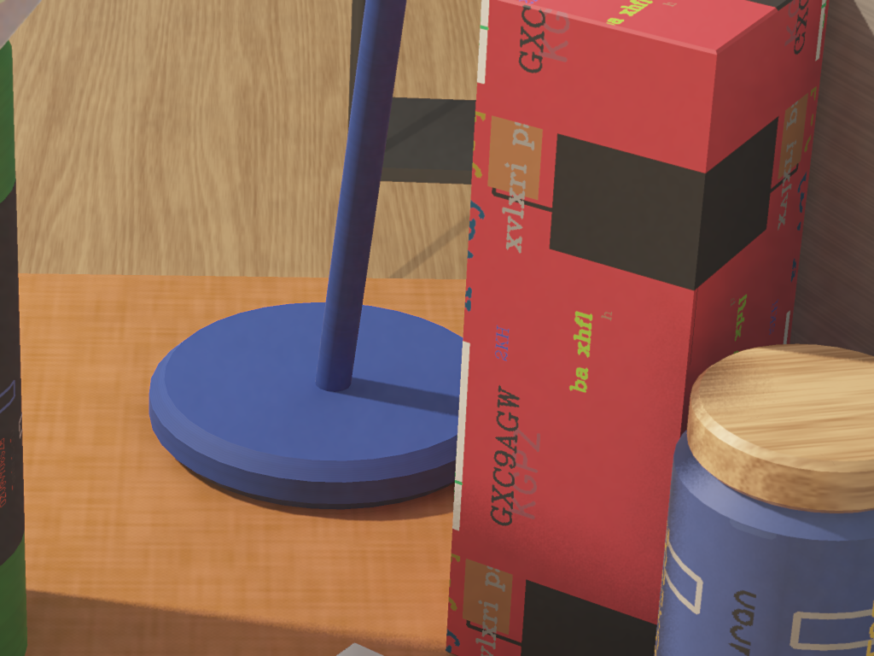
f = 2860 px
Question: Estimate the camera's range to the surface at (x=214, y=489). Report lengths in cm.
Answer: 92.2 centimetres

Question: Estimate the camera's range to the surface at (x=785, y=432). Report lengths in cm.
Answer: 71.4 centimetres

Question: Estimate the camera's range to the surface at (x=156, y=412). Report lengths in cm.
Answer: 93.7 centimetres

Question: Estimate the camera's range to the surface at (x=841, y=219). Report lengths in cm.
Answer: 80.0 centimetres

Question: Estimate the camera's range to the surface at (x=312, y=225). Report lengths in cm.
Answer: 307.8 centimetres

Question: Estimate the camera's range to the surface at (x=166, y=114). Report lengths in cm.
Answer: 332.6 centimetres

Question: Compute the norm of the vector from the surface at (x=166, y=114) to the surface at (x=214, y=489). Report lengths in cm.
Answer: 243.5 centimetres

